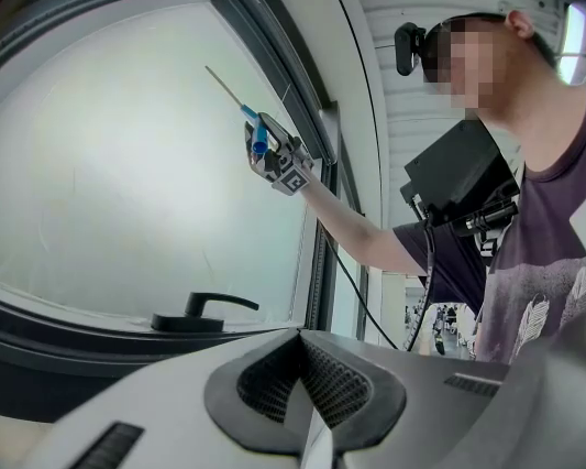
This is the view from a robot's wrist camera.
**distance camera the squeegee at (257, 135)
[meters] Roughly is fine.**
Relative to the camera, the squeegee at (257, 135) sits at a depth of 0.32 meters.

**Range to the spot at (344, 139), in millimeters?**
The spot at (344, 139) lies at roughly 1370 millimeters from the camera.

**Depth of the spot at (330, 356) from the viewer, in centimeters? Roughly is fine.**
The range from the camera to the spot at (330, 356) is 7 centimeters.

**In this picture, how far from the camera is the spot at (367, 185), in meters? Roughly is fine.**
The camera is separated from the spot at (367, 185) by 1.87 meters.

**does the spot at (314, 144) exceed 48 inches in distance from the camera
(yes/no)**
No.

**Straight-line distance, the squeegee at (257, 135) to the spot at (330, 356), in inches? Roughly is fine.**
The actual distance between the squeegee at (257, 135) and the spot at (330, 356) is close to 15 inches.

